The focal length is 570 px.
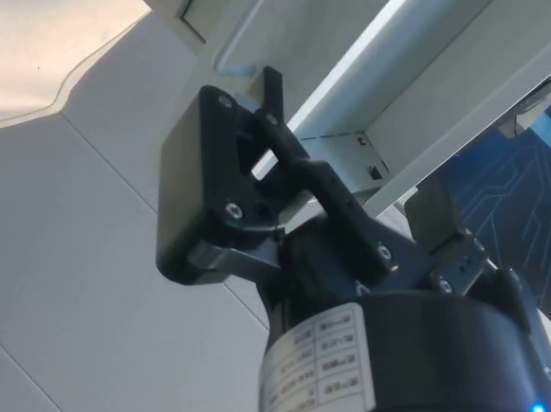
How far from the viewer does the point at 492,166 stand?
2632 mm

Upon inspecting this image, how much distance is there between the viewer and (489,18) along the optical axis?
40.5cm

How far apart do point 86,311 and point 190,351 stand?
22.6 centimetres

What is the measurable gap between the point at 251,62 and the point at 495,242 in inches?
98.03

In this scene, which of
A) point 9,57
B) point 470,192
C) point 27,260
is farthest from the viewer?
point 470,192

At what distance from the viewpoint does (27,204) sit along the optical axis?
1.198 m

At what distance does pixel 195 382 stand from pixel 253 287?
22.6cm

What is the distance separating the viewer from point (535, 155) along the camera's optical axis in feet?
8.747

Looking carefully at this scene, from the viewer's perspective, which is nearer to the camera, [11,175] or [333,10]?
[333,10]

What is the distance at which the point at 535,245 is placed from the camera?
2575 mm

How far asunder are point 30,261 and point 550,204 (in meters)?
2.265

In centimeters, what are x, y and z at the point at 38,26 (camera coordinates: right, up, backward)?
(-22.1, 16.8, -54.4)

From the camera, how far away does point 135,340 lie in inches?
46.33

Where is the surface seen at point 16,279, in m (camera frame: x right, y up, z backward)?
(-0.521, -0.149, -1.165)

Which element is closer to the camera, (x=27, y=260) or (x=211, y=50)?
(x=211, y=50)

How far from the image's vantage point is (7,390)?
3.674 ft

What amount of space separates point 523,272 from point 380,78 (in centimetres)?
233.8

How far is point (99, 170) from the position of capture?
123.5 cm

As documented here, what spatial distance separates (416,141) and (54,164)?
94.0 cm

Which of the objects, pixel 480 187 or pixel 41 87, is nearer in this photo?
pixel 41 87

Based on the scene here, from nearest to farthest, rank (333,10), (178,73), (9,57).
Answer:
(333,10), (9,57), (178,73)

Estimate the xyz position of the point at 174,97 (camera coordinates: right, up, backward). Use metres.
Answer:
(-0.225, 0.242, -1.285)

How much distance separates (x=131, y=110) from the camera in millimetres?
1268
